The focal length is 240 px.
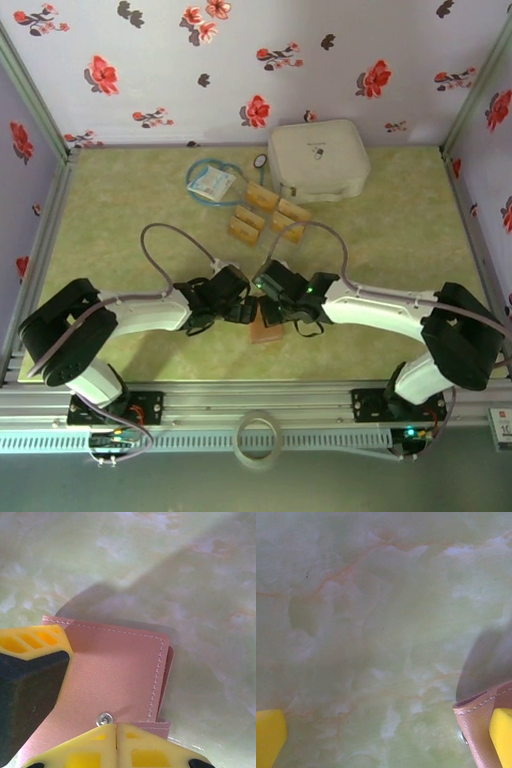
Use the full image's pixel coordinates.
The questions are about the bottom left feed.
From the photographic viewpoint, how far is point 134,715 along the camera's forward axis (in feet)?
0.427

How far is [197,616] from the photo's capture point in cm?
13.7

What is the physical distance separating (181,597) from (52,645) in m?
0.078

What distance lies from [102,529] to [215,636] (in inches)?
3.62

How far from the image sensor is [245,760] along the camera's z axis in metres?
0.135

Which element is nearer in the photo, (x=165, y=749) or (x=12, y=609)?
(x=165, y=749)

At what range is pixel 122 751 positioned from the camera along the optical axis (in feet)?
0.224

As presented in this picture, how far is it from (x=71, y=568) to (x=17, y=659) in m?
0.085

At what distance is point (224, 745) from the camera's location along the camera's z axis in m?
0.136

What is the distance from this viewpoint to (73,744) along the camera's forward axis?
0.239 ft

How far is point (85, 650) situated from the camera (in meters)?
0.134

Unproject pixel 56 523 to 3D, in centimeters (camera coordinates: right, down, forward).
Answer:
(-4.5, -7.3, 14.5)

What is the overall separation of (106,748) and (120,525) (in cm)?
12.3

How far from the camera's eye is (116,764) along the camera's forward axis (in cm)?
6.2

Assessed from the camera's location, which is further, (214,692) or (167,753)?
(214,692)

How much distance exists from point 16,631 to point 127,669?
0.062 metres

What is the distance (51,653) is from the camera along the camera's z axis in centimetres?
9.4

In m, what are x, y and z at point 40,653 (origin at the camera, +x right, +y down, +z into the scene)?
(-0.034, 0.005, 0.090)

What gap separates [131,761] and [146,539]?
0.119m

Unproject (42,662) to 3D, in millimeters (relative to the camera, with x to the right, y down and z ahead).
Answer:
(-31, 8, 84)

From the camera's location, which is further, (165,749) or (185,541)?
(185,541)
